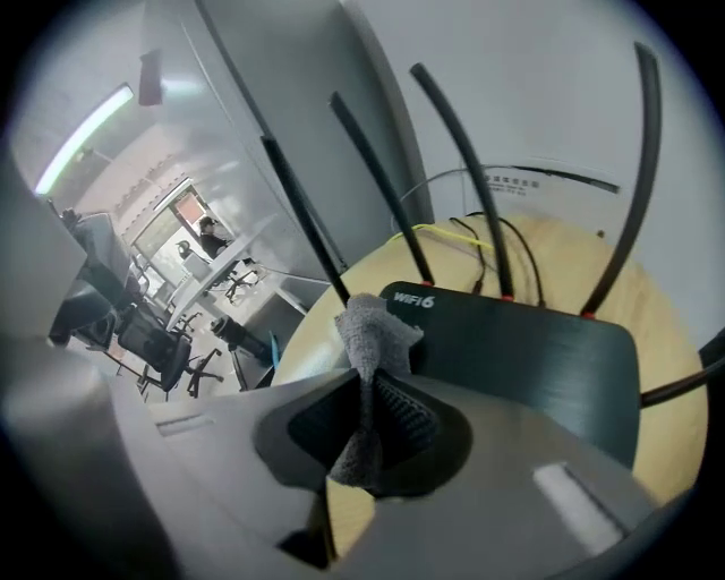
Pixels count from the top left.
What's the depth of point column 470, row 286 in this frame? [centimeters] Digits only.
20.0
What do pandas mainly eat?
Giant pandas mainly eat bamboo.
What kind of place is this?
It looks like an office or lab with desks and rolling chairs.
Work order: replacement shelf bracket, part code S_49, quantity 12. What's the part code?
The part code is S_49.
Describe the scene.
A fisheye view shows a gripper close to a black router with four upright antennas on a round, light wood surface. A yellow cable and some dark ones run behind it. In the background are desks, office chairs, a lit ceiling lamp and people near a window.
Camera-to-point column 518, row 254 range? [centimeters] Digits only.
19.7
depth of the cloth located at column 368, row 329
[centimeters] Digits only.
11.4
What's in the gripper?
The gripper is holding a small grey cloth.
